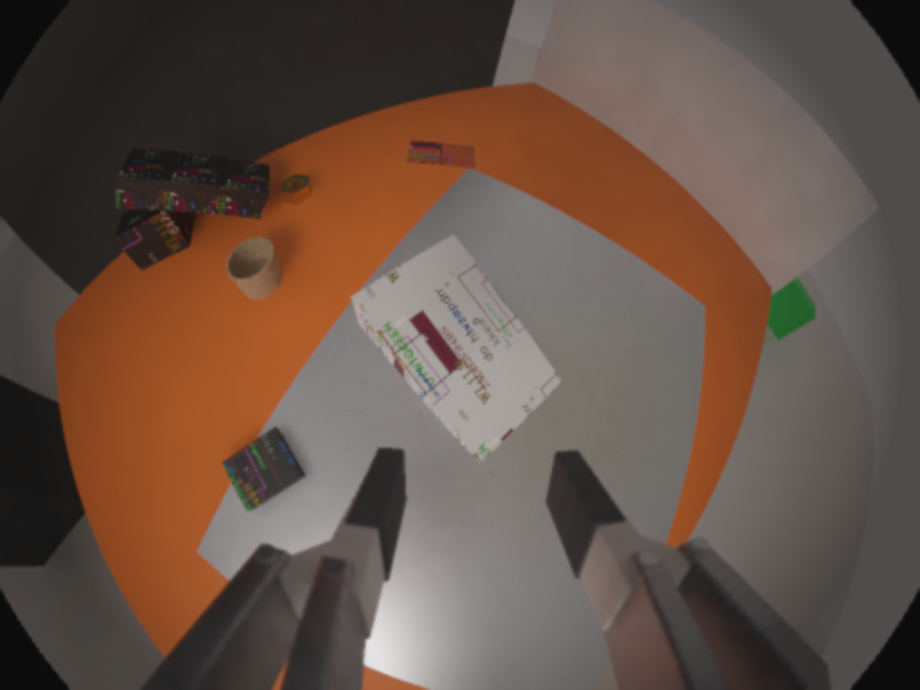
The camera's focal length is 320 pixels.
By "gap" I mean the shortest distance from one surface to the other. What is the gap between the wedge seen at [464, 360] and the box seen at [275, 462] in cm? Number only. 10.2
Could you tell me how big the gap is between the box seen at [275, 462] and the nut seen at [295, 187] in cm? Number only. 23.8
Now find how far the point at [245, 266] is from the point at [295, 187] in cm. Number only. 12.1
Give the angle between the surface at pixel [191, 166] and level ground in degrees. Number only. 34
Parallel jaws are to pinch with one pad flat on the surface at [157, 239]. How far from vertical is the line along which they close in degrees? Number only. 90
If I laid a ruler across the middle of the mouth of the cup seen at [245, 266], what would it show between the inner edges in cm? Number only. 4.3
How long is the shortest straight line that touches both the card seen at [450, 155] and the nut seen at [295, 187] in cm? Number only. 12.0
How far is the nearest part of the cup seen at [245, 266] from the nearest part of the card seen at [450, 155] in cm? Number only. 20.1
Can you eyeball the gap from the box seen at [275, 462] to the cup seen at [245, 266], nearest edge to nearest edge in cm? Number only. 11.9
